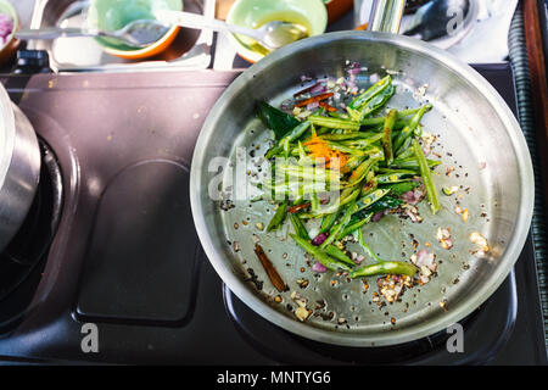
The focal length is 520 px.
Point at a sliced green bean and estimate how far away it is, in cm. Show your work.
Location: (426, 178)
Edges: (414, 139), (437, 211)
Apparent span = √((437 − 414)² + (211 − 139)²) = 76 px
True span ≈ 5.9 cm
Distance from the camera = focal length × true span / apparent span = 520 × 5.9 / 76 = 40.4 cm
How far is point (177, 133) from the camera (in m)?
0.453
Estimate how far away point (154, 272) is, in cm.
41.4
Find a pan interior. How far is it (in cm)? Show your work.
Location: (391, 237)
Edges: (203, 200), (520, 200)
Apparent span = 520 − 203 = 317 px
True span ≈ 25.4 cm
Distance from the camera = focal length × true span / apparent span = 520 × 25.4 / 317 = 41.7 cm
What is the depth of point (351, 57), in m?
0.440
